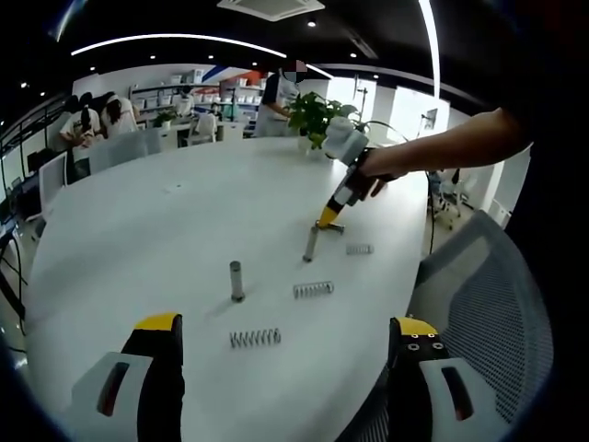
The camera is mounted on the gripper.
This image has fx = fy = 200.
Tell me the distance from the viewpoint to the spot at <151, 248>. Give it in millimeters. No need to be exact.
~266 millimetres.
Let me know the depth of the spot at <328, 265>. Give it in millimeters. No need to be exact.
~293 millimetres.
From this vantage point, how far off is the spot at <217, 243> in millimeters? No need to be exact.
~304 millimetres.
